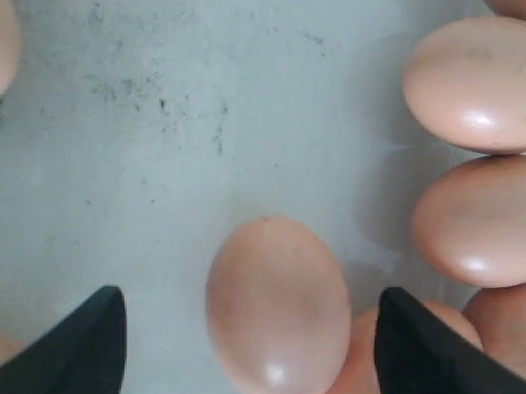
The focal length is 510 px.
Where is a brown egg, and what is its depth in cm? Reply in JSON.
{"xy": [501, 220], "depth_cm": 15.8}
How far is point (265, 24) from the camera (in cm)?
17.0
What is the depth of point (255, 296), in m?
0.139
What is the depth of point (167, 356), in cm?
17.0
